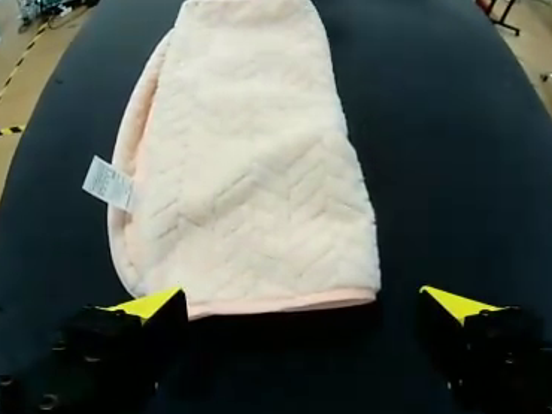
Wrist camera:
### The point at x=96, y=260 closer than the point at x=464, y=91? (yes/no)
Yes

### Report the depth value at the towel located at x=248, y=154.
0.223 metres

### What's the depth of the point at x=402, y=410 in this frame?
0.183 metres

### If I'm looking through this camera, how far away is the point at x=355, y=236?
0.199 metres

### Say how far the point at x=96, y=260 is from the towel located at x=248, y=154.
0.150 metres

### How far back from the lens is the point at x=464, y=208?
0.246 metres

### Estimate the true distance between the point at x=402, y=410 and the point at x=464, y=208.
0.178 metres

